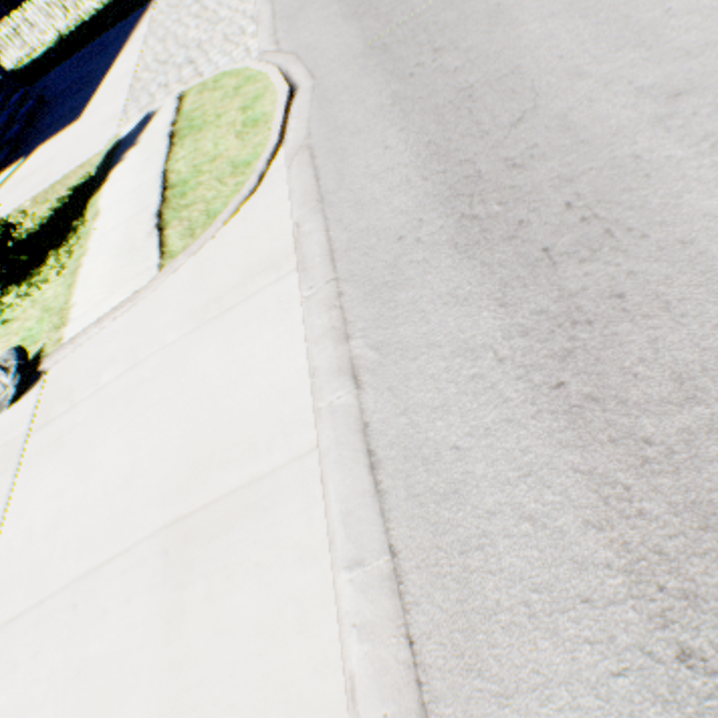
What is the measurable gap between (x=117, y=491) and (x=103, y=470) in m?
0.39

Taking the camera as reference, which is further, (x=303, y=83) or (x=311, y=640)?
(x=303, y=83)

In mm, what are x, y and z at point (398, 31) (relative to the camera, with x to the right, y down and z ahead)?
(548, -4292, 8319)

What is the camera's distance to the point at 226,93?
10.1 meters

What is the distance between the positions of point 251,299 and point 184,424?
133cm

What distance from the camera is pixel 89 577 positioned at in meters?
5.01

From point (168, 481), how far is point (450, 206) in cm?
311

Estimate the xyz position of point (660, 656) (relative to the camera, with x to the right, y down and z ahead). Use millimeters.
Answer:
(1282, 1258, 2620)

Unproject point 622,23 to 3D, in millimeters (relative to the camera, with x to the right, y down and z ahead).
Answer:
(2440, -3109, 5606)

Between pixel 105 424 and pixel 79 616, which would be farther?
pixel 105 424

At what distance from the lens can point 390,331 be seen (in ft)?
15.8

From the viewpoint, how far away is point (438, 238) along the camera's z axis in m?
5.16

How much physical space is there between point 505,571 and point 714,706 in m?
1.09

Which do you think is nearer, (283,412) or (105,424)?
(283,412)

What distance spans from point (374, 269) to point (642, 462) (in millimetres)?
2898

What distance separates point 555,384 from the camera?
3.71 meters

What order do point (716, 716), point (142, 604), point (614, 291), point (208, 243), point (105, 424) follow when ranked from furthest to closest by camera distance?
point (208, 243)
point (105, 424)
point (142, 604)
point (614, 291)
point (716, 716)

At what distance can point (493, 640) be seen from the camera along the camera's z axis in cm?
308

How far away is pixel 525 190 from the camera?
493 cm

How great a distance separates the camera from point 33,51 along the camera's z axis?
2464cm

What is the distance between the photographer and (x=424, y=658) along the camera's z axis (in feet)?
10.6

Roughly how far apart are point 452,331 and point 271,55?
7.83m

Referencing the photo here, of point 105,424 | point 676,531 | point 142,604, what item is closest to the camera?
point 676,531
